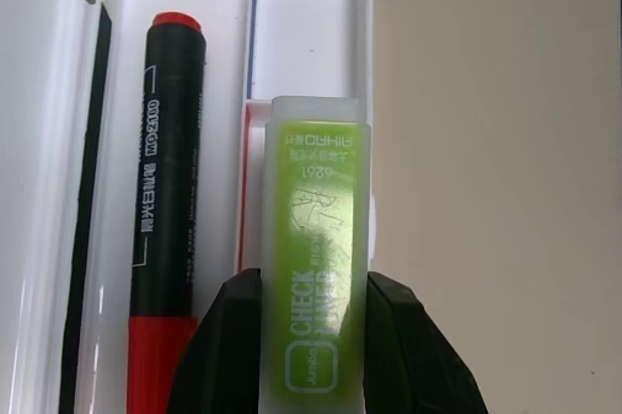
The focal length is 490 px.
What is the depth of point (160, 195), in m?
0.14
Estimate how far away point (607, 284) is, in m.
0.14
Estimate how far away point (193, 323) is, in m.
0.14
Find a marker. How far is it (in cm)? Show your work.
Location: (162, 323)
Opposite edges: (136, 222), (195, 224)
Apparent size = sqrt((195 - 136)**2 + (224 - 222)**2) = 59 px
Actual size ~ 1.7 cm
Depth = focal length * actual size / apparent size = 490 * 1.7 / 59 = 14.1 cm
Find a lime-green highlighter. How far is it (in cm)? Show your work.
Location: (316, 182)
Opposite edges: (263, 286), (364, 289)
Apparent size = sqrt((364 - 263)**2 + (289 - 286)**2) = 101 px
Actual size ~ 2.2 cm
Depth = focal length * actual size / apparent size = 490 * 2.2 / 101 = 10.7 cm
